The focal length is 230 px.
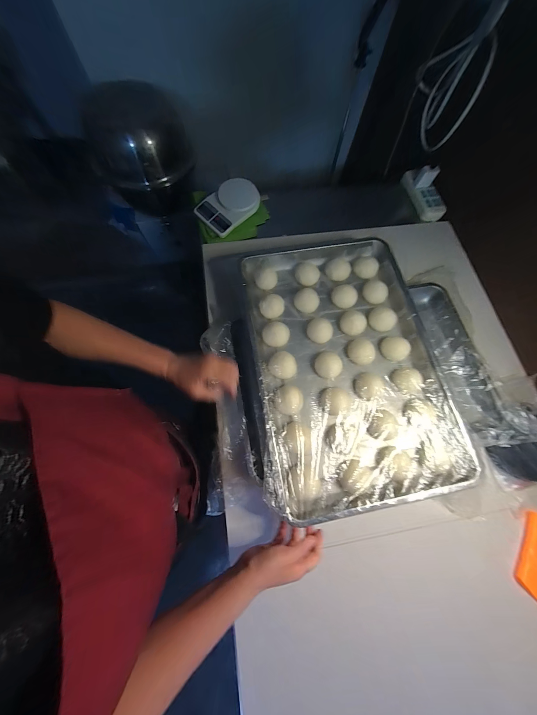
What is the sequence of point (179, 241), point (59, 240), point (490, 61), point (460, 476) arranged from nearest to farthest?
1. point (460, 476)
2. point (490, 61)
3. point (179, 241)
4. point (59, 240)

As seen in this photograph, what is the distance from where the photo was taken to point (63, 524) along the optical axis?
15.6 cm

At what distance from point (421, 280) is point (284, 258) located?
410 millimetres

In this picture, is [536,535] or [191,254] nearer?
[536,535]

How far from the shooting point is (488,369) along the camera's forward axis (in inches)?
21.59

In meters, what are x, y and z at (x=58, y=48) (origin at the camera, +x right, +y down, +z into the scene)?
(-0.581, -0.856, 0.650)

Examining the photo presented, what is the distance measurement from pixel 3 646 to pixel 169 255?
1.456 m

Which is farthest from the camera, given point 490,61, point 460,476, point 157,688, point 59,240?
point 59,240

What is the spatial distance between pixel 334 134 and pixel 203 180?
76.3cm

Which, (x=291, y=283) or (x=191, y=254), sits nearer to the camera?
(x=291, y=283)

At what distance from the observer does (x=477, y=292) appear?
2.277 ft

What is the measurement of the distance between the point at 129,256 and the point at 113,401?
1737 millimetres

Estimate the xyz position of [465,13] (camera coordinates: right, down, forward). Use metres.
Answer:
(0.524, -0.916, 0.625)

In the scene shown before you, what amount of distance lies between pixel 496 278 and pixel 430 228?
0.943 feet

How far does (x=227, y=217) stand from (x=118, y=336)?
1.795 ft

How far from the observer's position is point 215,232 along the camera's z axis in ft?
2.399

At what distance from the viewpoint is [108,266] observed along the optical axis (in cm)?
165.6

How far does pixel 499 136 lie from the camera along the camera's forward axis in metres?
0.640

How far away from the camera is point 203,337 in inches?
22.58

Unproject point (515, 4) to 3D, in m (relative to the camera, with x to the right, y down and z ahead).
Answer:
(0.541, -0.776, 0.515)

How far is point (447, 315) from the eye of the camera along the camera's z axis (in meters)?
0.620

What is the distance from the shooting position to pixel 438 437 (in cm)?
47.6

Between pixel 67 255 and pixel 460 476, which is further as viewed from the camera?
pixel 67 255
